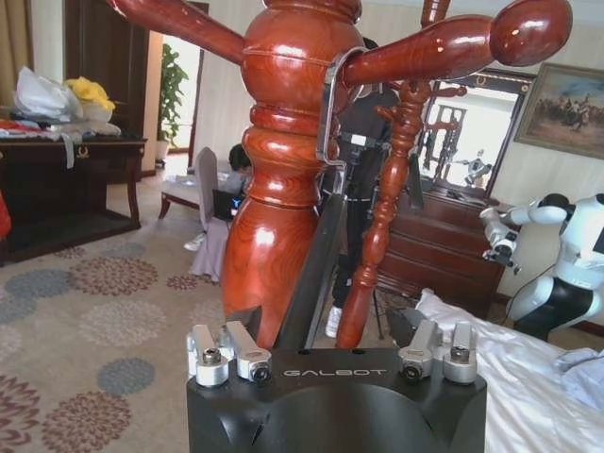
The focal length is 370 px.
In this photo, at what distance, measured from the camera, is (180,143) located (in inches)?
230.66

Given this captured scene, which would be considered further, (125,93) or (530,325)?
(125,93)

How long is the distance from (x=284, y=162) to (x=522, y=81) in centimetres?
333.2

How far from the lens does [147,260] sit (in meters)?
2.800

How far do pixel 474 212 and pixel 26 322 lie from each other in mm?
2968

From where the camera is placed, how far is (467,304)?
9.995 feet

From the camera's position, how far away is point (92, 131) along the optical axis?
2.657m

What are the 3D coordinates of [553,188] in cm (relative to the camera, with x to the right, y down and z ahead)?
(204.5, -35.8, 303.0)

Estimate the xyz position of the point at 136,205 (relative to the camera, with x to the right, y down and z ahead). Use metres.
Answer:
(-1.478, -0.235, 3.273)

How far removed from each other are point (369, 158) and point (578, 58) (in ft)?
6.760

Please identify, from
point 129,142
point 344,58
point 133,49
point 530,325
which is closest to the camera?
point 344,58

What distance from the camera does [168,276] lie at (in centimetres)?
263.5

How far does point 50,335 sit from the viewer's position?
6.094ft

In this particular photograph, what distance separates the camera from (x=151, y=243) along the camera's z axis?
10.166 feet

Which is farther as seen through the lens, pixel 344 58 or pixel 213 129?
pixel 213 129

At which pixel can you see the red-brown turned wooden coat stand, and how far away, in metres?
(284, 180), 0.279 metres

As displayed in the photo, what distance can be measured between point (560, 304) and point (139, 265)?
2.595m

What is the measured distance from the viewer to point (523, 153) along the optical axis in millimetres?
3041

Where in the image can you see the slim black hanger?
(311,265)
